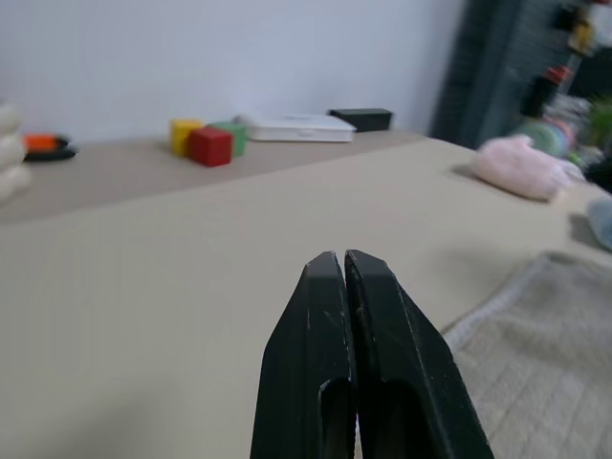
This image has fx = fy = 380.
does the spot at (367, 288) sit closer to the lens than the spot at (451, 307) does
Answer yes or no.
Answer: yes
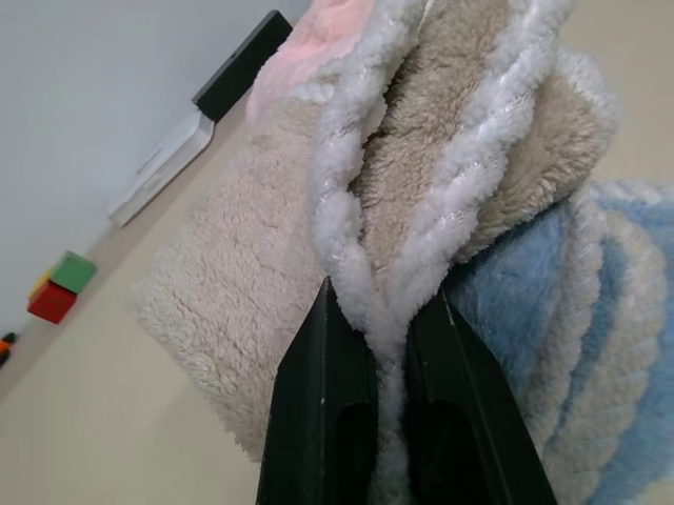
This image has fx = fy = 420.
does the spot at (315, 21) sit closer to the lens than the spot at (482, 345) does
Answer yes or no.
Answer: no
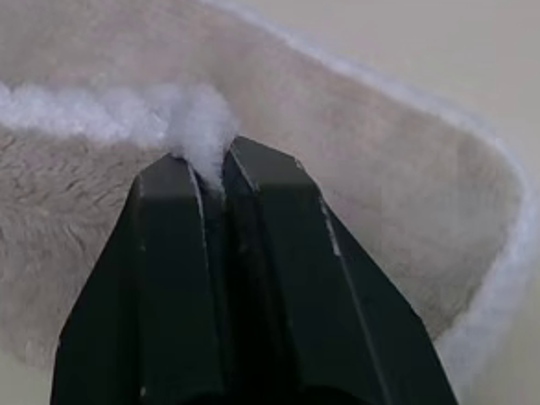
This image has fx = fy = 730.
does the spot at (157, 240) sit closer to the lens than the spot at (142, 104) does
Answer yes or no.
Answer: yes
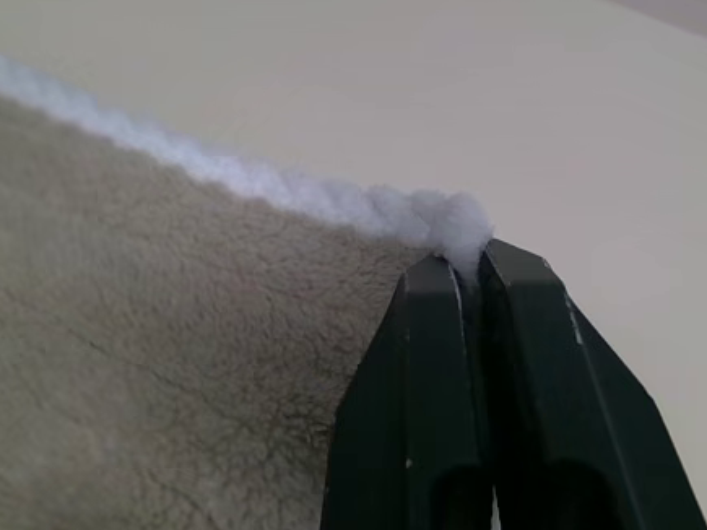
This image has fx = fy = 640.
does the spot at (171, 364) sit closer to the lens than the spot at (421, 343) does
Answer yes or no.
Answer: no
